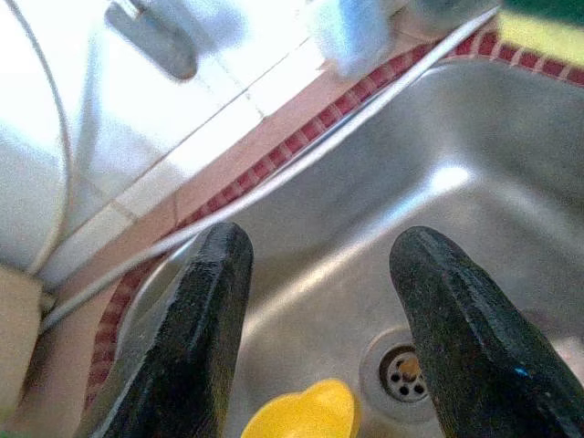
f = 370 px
- Work out whether the point at (366, 67) or the point at (122, 179) is the more distant one.
1. the point at (366, 67)
2. the point at (122, 179)
- 2. the point at (122, 179)
- What's the camera's distance to the point at (21, 264)?
1. 84 centimeters
2. 19 centimeters
3. 40 centimeters
4. 179 centimeters
- 3. 40 centimeters
- Give me the depth of the point at (37, 235).
1. 10 centimeters
2. 20 centimeters
3. 39 centimeters
4. 5 centimeters
- 3. 39 centimeters
- How far away does the point at (33, 255) sit from the point where this was shot?
1. 78 centimeters
2. 153 centimeters
3. 40 centimeters
- 3. 40 centimeters
- What distance separates the point at (298, 236) from the camera?
1. 39 centimeters
2. 81 centimeters
3. 9 centimeters
4. 18 centimeters
- 1. 39 centimeters
- How far from the camera would you say the point at (295, 385) is?
1. 66 centimeters
2. 37 centimeters
- 2. 37 centimeters
- Between the point at (366, 67) and the point at (37, 235), how far is it?
1. 18 centimeters
2. 37 centimeters
- 2. 37 centimeters
